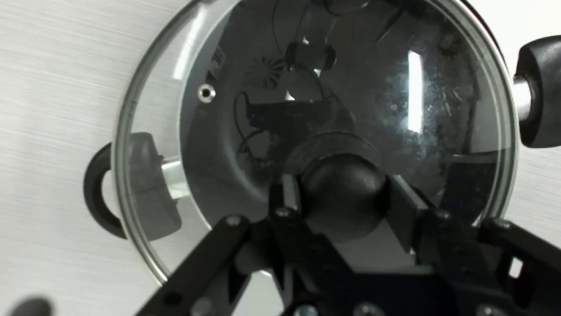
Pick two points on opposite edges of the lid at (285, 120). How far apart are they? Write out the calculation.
Real span ~ 24.8 cm
Endpoints: (114, 153), (509, 79)
Apparent span = sqrt((509 - 114)**2 + (153 - 79)**2) = 402 px
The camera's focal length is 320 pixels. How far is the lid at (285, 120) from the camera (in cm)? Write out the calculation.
Depth = focal length * real span / apparent span = 320 * 24.8 / 402 = 19.7 cm
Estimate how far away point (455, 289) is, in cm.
8.1
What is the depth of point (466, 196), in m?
0.214
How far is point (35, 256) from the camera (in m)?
0.369
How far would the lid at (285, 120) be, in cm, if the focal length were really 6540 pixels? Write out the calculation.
Depth = focal length * real span / apparent span = 6540 * 24.8 / 402 = 403.5 cm
